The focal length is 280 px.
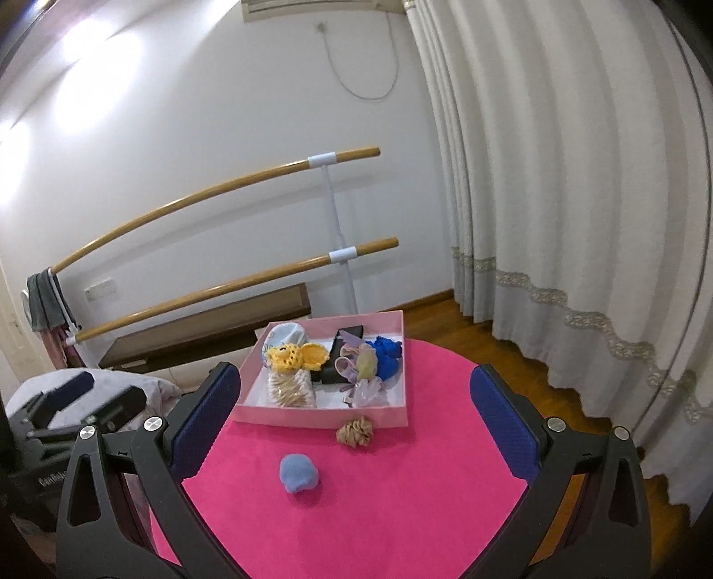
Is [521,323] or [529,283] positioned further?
[521,323]

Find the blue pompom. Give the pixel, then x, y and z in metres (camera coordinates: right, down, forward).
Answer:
(299, 473), at (-0.060, 0.207, 0.251)

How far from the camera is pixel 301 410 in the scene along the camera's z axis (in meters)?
0.34

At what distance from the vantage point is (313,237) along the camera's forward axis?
1.53 meters

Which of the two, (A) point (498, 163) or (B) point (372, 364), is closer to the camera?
(B) point (372, 364)

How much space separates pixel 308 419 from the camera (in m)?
0.35

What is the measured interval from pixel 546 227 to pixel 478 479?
100.9 centimetres

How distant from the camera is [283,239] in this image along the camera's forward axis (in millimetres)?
1492

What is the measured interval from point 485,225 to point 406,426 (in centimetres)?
123.3

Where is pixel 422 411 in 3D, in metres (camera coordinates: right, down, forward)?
(0.096, 0.173, 0.350)

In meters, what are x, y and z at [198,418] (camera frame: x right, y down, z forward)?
(-0.050, 0.042, 0.071)

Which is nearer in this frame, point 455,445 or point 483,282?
point 455,445

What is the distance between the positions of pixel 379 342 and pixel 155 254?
1.51 meters

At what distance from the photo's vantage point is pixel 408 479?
0.848 ft

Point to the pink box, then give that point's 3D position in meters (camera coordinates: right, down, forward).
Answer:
(321, 413), at (-0.042, 0.167, 0.338)

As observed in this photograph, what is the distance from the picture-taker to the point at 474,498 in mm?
212

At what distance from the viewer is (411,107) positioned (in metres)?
1.37

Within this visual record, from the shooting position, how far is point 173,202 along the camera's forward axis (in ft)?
3.42

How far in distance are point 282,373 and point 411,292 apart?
152.3 centimetres
